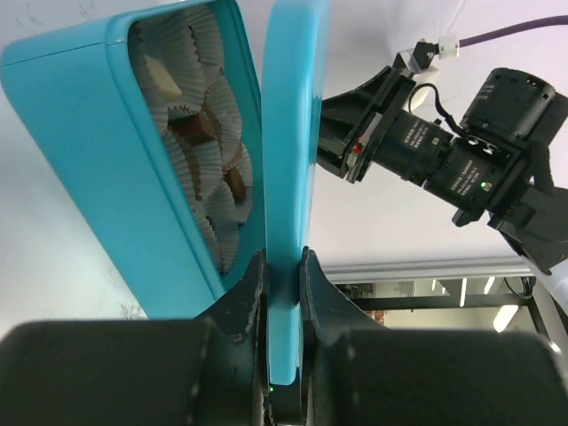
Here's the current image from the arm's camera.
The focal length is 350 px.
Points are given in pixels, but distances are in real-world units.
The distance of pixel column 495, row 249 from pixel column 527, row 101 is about 49.6cm.
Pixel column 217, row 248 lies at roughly 25.9cm from the camera.
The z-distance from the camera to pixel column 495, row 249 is 69.4cm.
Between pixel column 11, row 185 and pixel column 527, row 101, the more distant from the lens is pixel column 527, row 101.
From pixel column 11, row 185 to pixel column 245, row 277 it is 11.3cm.
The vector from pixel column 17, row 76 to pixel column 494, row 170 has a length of 32.8cm.
